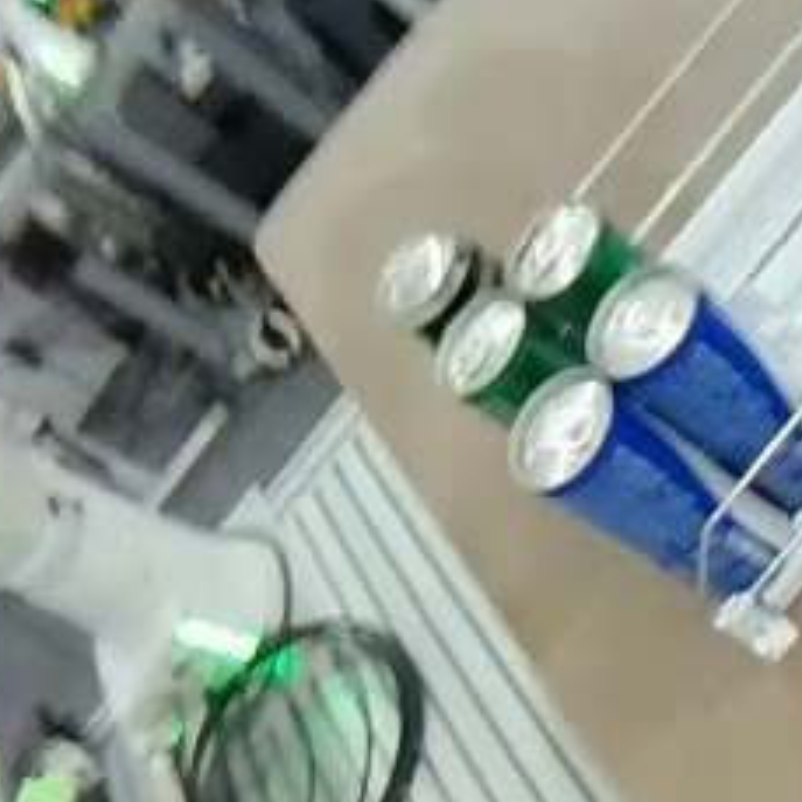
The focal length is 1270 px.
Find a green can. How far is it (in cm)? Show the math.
Pixel: (499, 351)
Endpoints: (457, 398), (532, 324)
Span in pixels = sqrt((532 - 457)**2 + (398 - 324)**2) = 105 px
True span ~ 4.6 cm
Distance from the camera = focal length * true span / span in pixels = 1270 * 4.6 / 105 = 55.6 cm
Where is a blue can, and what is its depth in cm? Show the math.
Pixel: (583, 446)
Endpoints: (609, 533), (680, 442)
Span in pixels = sqrt((680 - 609)**2 + (533 - 442)**2) = 115 px
True span ~ 4.6 cm
Distance from the camera = focal length * true span / span in pixels = 1270 * 4.6 / 115 = 50.8 cm
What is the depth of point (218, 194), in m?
2.711
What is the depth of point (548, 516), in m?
0.693
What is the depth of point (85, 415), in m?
3.475
